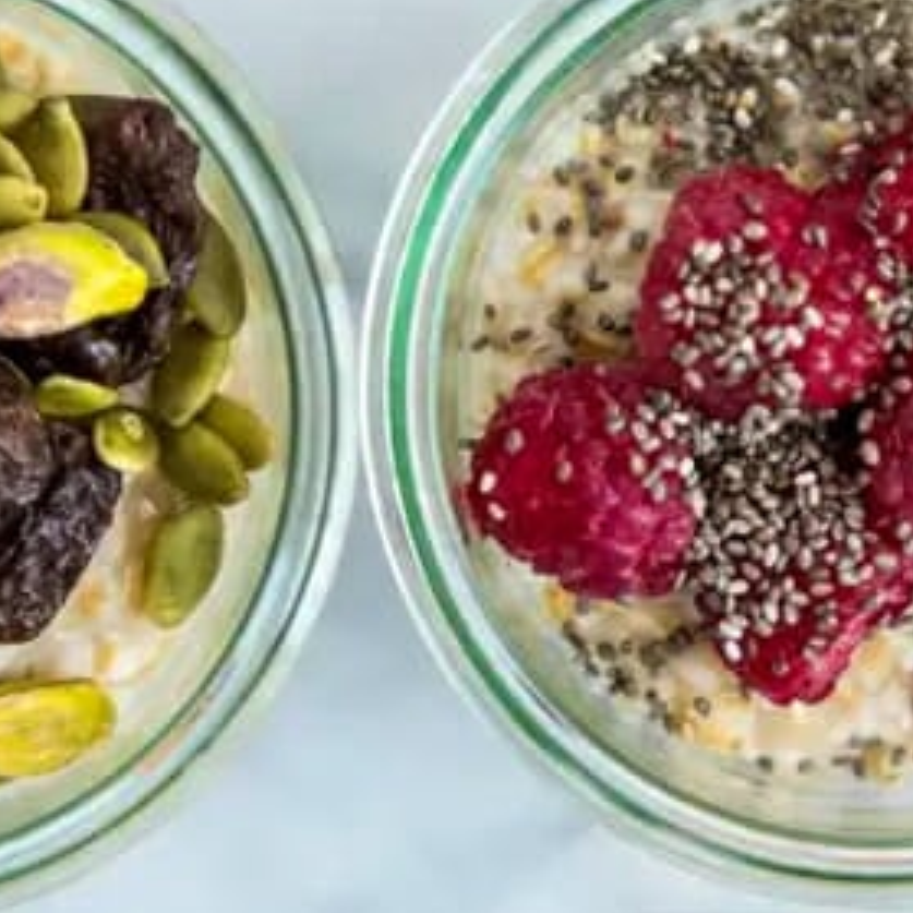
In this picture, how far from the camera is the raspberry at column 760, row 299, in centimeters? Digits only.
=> 39
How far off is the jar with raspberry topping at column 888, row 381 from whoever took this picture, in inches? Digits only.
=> 16
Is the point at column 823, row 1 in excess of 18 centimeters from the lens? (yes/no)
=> Yes.
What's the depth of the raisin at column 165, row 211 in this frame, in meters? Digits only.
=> 0.40
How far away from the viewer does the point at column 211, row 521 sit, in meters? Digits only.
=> 0.41
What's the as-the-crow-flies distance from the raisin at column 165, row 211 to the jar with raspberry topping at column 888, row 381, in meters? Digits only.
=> 0.07
